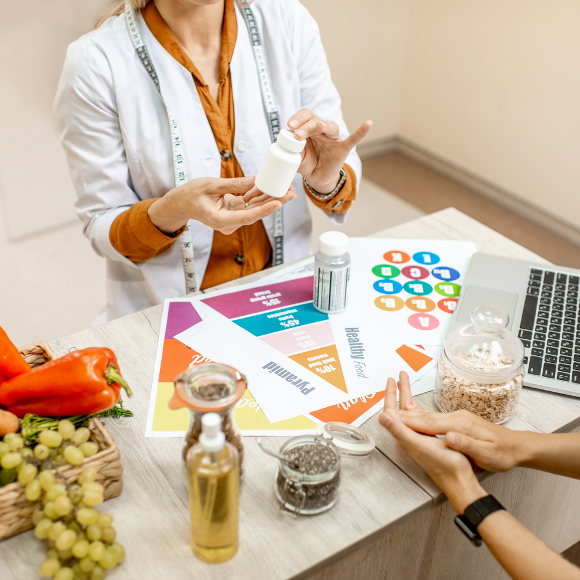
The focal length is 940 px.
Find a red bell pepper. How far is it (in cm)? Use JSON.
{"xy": [66, 386], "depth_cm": 112.6}
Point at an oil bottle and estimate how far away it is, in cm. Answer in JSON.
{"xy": [212, 492], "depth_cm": 99.9}
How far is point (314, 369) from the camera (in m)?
1.330
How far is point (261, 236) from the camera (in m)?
1.693
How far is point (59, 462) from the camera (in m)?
1.083
